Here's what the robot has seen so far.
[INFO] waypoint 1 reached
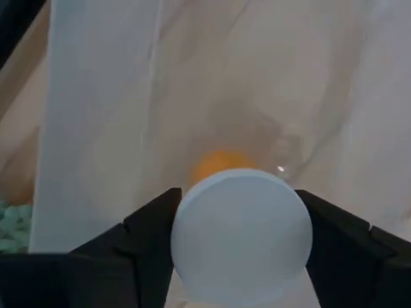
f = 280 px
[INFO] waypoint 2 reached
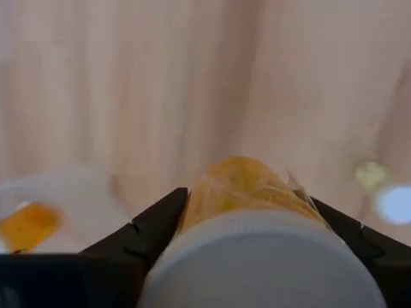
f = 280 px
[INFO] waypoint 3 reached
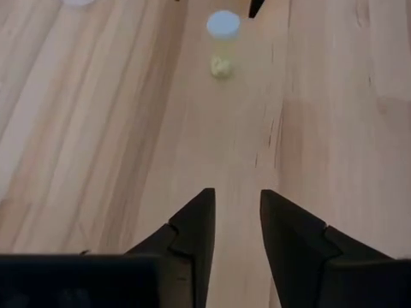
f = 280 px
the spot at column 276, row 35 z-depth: 298mm.
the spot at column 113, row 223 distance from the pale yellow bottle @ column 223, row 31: 179mm.
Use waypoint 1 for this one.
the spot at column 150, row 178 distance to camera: 171mm.
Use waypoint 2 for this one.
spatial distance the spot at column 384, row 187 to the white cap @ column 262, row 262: 217mm.
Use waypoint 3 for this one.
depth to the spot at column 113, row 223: 227mm.
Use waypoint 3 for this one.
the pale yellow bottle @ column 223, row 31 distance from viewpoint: 224mm.
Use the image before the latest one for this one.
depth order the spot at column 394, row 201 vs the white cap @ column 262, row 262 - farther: The spot at column 394, row 201.
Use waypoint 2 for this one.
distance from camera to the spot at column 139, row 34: 224mm.
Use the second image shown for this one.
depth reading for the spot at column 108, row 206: 275mm.
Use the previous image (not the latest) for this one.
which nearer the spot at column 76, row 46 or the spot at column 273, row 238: The spot at column 273, row 238.
